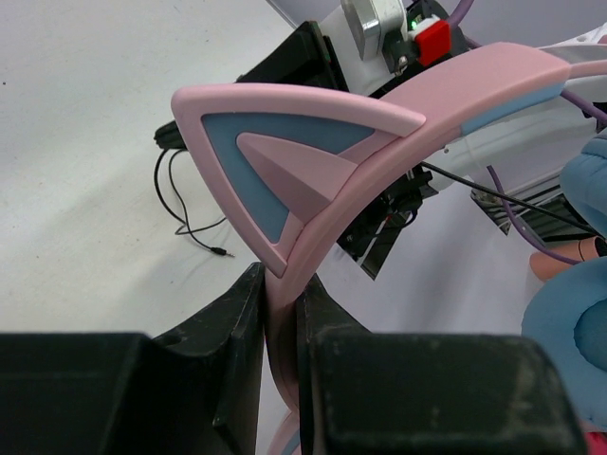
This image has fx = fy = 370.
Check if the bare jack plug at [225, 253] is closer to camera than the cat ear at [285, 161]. no
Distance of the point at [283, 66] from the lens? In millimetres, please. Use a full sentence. The depth of the point at [283, 66] is 243 millimetres.
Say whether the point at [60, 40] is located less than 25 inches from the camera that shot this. yes
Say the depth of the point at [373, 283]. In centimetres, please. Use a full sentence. The distance from the camera to the point at [373, 283] is 60.4 centimetres.
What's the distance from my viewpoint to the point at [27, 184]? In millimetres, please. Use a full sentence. Seen from the camera, the point at [27, 184] lies at a depth of 413 millimetres.
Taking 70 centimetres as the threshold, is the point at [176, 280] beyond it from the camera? no
